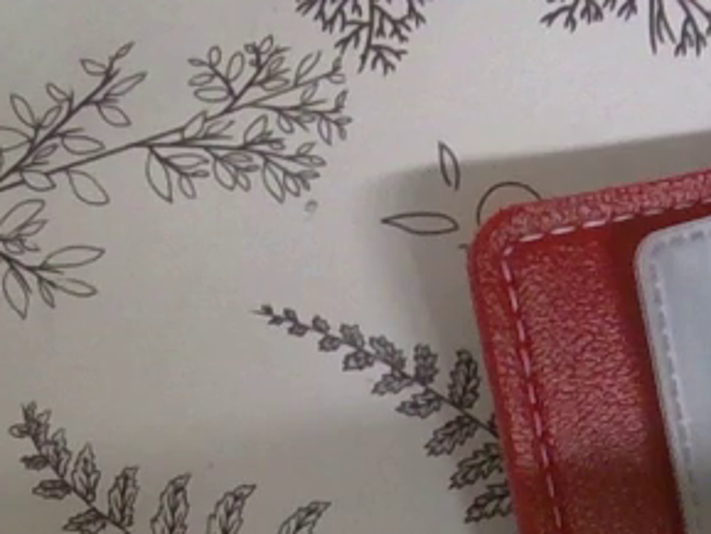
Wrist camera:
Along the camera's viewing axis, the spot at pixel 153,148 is 106 millimeters out.
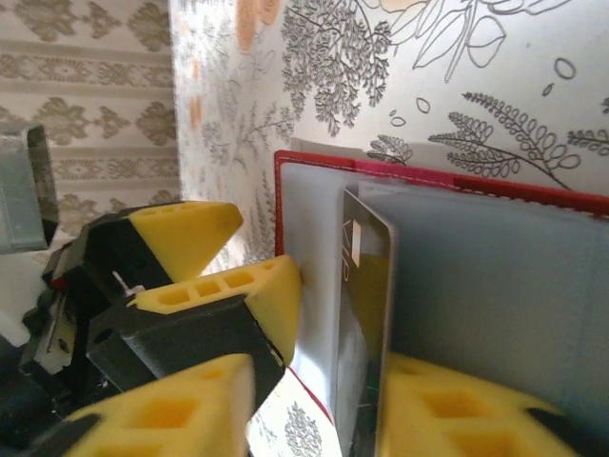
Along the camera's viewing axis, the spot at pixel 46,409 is 132 millimeters out.
